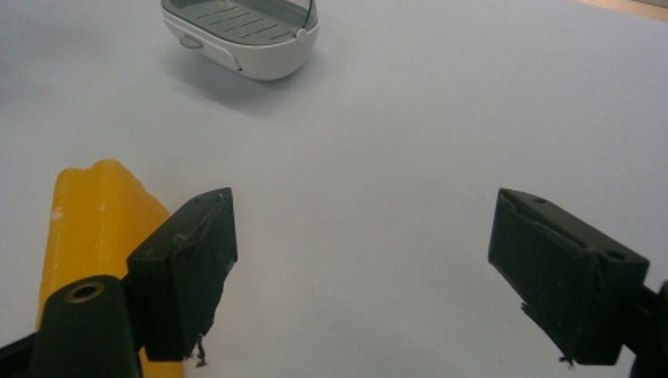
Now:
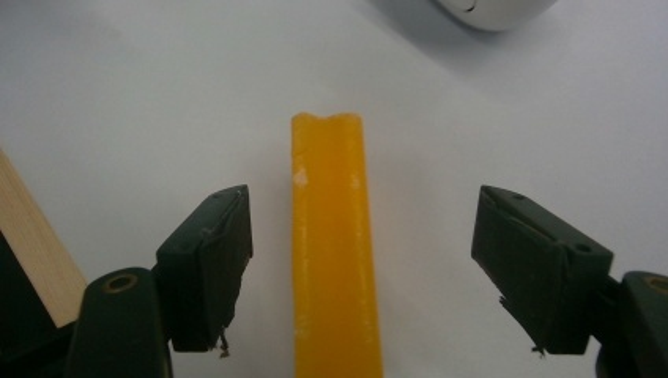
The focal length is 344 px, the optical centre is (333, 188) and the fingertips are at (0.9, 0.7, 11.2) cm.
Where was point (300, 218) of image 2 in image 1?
[53, 248]
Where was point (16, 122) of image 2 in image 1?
out of view
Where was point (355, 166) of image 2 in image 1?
[104, 195]
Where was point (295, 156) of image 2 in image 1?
[56, 200]
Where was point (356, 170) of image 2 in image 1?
[105, 198]
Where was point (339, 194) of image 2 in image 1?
[93, 220]
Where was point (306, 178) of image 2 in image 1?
[61, 213]
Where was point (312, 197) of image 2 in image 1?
[67, 228]
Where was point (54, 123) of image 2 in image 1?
out of view
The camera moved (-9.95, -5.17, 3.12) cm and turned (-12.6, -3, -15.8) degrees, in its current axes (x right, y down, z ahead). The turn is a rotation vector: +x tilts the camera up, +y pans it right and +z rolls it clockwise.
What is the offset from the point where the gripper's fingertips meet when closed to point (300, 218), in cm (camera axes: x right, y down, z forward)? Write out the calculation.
Match in image 1: (53, 248)
Lens distortion: small
Corrected for the turn = (53, 248) rotated by (12.6, 3, 15.8) degrees = (84, 98)
Shift in x = 84 − 300 = -216 px
Pixels from centre = 84 − 333 = -249 px
Depth = (focal length × move right − pixels from centre × move ahead) / shift = (344 × (-9.95) − (-249) × 3.12) / (-216) = (-3422.8 − (-776.88)) / (-216) = -2645.92 / (-216) = 12.2 cm
Right of the camera = (x − centre x) × depth / focal length = (300 − 333) × 12.2 / 344 = -1.2 cm
Down from the camera = (y − centre y) × depth / focal length = (218 − 188) × 12.2 / 344 = 1.1 cm
Offset = (right, down, depth) − fingertips = (-1.2, 1.1, 12.2) − (0.9, 0.7, 11.2) = (-2.1, 0.4, 1.0) cm
Would closing now pinch that exact spot? maybe
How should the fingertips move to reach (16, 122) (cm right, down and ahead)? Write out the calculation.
Match in image 1: out of view, so can't triangulate
Estimated depth ≈ 20.6 cm
Right of the camera ≈ -19.2 cm
Down from the camera ≈ -4.0 cm
Offset = (right, down, depth) − fingertips = (-19.2, -4.0, 20.6) − (0.9, 0.7, 11.2) = (-20.1, -4.7, 9.4) cm
Would closing now pinch that exact spot? no
